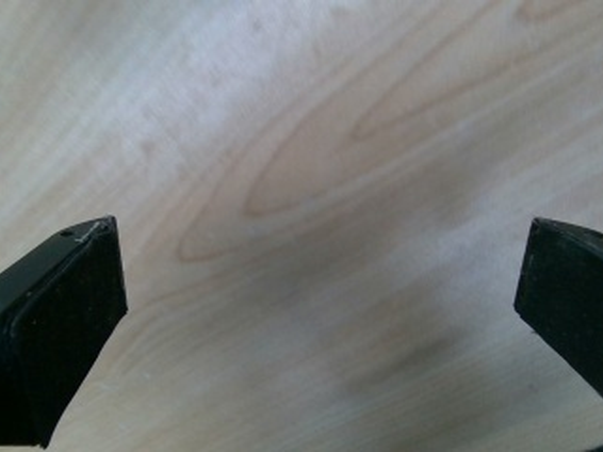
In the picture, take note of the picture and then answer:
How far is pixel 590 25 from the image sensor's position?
0.346ft

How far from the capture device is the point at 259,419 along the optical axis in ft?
0.48

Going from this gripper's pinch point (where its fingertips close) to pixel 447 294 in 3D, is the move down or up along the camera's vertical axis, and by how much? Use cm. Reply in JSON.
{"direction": "down", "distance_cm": 1.9}

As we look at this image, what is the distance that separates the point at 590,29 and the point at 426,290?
0.262ft

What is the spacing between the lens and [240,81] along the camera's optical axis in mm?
117

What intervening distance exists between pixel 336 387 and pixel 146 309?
7.1 centimetres

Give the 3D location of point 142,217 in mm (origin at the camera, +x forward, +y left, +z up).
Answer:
(131, 52, 3)

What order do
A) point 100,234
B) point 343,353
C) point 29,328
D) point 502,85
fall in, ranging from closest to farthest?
point 29,328 < point 100,234 < point 502,85 < point 343,353

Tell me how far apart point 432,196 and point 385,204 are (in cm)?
1.3

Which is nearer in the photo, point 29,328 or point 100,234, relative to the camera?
point 29,328

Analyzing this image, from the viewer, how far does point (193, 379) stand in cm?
14.6

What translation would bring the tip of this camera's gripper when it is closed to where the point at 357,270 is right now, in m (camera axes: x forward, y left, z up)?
(0.017, -0.014, -0.012)

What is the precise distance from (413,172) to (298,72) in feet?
0.14

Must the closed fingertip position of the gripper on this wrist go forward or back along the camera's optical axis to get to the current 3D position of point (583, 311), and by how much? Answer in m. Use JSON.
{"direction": "back", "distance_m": 0.033}

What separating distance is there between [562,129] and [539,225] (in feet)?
0.13

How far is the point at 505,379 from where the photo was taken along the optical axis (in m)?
0.13

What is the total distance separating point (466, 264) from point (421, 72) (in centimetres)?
5.7

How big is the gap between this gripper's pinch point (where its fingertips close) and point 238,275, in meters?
0.04

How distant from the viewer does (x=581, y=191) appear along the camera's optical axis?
0.382 ft

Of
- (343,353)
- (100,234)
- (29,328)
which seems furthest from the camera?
(343,353)

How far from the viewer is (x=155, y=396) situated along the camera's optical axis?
15.1cm

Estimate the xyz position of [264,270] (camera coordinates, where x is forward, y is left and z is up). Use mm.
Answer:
(132, 12, -14)

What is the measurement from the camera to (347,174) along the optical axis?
0.12m

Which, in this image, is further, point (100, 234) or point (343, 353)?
point (343, 353)

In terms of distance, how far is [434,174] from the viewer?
0.12 m

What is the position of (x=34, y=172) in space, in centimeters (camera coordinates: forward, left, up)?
(13.1, 8.9, 1.8)

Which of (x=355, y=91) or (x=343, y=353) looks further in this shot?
(x=343, y=353)
